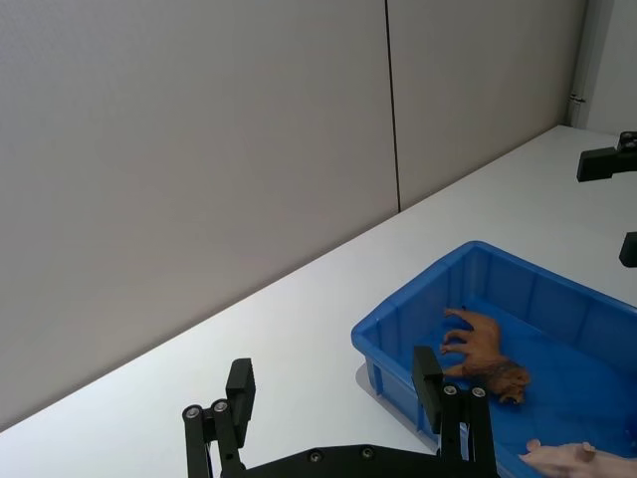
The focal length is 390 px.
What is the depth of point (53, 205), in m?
0.333
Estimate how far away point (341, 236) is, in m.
0.549
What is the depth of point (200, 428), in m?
0.141
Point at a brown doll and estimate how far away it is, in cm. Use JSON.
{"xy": [505, 378], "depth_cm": 30.7}
